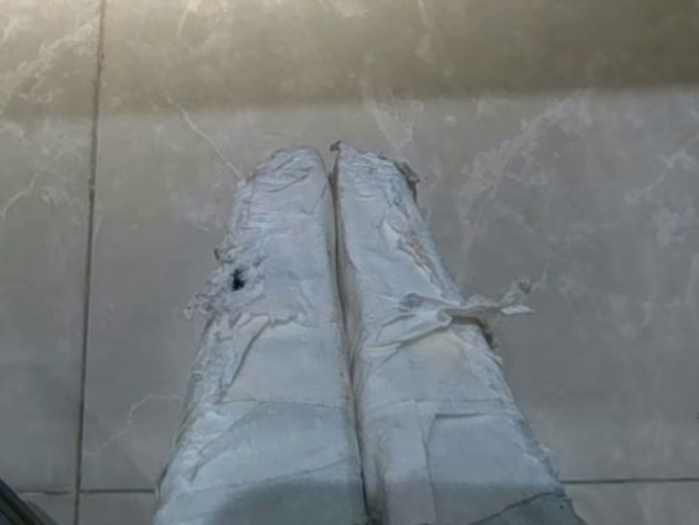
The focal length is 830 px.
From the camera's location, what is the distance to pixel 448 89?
76.3cm

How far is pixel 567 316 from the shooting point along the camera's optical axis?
2.305 feet

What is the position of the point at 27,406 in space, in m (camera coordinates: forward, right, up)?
(0.660, -0.267, -0.119)

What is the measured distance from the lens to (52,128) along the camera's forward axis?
0.732 metres

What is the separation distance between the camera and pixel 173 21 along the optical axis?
771 mm

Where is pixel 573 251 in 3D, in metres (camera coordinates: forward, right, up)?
(0.720, 0.184, 0.010)

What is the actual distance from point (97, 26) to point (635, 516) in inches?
24.74

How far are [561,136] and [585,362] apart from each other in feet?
0.659

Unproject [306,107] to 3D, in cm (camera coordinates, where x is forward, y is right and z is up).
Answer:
(75.1, -4.2, 14.2)

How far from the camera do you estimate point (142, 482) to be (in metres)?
0.652

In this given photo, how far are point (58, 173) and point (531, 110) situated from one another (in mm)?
430

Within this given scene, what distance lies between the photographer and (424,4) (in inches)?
31.11

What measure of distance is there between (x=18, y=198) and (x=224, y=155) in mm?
189

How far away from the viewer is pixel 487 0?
0.794 meters

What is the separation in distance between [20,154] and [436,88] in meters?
0.385

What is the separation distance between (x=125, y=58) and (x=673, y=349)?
1.773 feet

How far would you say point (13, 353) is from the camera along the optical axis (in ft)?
2.204

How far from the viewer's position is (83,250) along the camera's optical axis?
2.298 feet
